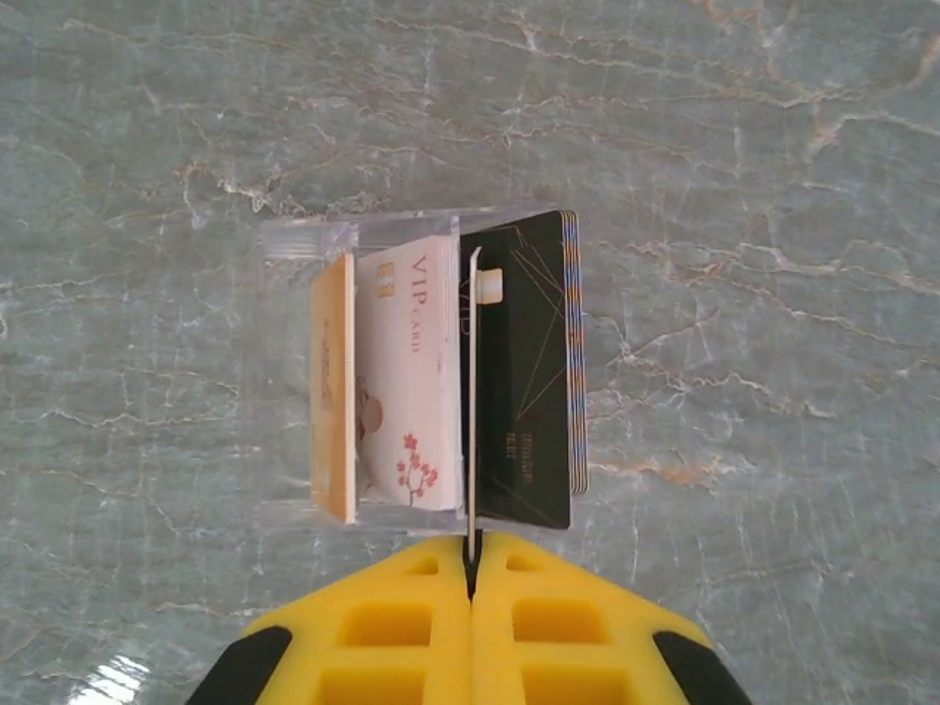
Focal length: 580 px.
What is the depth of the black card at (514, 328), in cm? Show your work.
Physical span ~ 9.3 cm
Edges: (512, 223), (520, 521)
Span in the image = sqrt((520 - 512)**2 + (521 - 223)**2) = 298 px
Distance from the camera = focal length * physical span / span in the image = 580 * 9.3 / 298 = 18.1 cm
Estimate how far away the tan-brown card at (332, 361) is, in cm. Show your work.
Physical span ~ 8.6 cm
Edges: (331, 263), (334, 516)
Span in the image = sqrt((334 - 331)**2 + (516 - 263)**2) = 253 px
Distance from the camera = focal length * physical span / span in the image = 580 * 8.6 / 253 = 19.7 cm
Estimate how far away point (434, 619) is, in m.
0.067
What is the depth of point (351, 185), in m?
0.242
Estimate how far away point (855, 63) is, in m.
0.262
